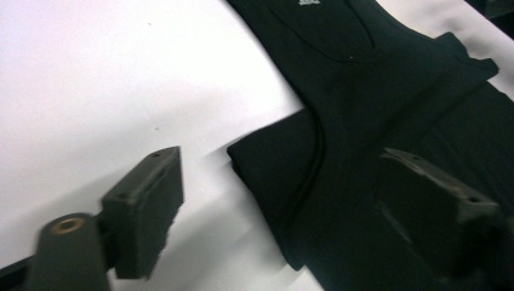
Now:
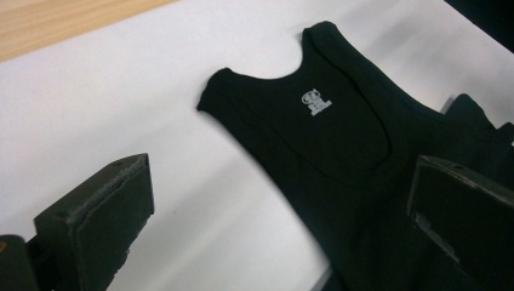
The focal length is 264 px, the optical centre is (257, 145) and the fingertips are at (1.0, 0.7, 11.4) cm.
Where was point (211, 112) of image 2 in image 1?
out of view
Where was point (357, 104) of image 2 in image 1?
[345, 11]
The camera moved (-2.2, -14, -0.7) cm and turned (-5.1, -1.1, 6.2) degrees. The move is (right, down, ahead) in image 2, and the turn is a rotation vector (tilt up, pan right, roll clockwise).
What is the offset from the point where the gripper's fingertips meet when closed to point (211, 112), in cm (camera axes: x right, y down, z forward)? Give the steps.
Match in image 1: out of view, so can't triangulate
Depth ≈ 22.6 cm
Right of the camera = (x - centre x) · depth / focal length = (211 - 257) · 22.6 / 264 = -3.9 cm
Down from the camera = (y - centre y) · depth / focal length = (112 - 145) · 22.6 / 264 = -2.8 cm
From the fingertips = (right, down, depth) - fingertips = (-3.9, -2.8, 22.6) - (1.0, 0.7, 11.4) = (-4.9, -3.5, 11.2) cm
Between the fingers? no
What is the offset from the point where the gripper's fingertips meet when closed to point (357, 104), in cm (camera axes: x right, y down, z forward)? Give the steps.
Match in image 1: (345, 11)
Lens distortion: small
With the camera's turn undone = (345, 11) rotated by (5.1, 1.1, -6.2) degrees = (338, -31)
Shift in y = -31 - 104 = -135 px
Pixels from centre = -31 - 145 = -176 px
Depth = (focal length · move down - pixels from centre · move ahead) / shift = (264 · (-14) - (-176) · (-0.7)) / (-135) = (-3696 - 123.2) / (-135) = -3819.2 / (-135) = 28.3 cm
Right of the camera = (x - centre x) · depth / focal length = (357 - 257) · 28.3 / 264 = 10.7 cm
Down from the camera = (y - centre y) · depth / focal length = (104 - 145) · 28.3 / 264 = -4.4 cm
From the fingertips = (right, down, depth) - fingertips = (10.7, -4.4, 28.3) - (1.0, 0.7, 11.4) = (9.7, -5.1, 16.9) cm
Between the fingers? no
